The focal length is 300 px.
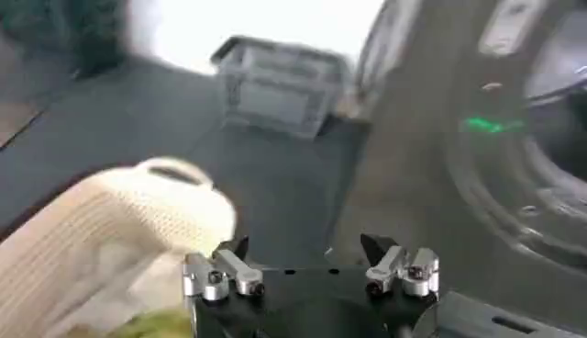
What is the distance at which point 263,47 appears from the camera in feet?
2.999
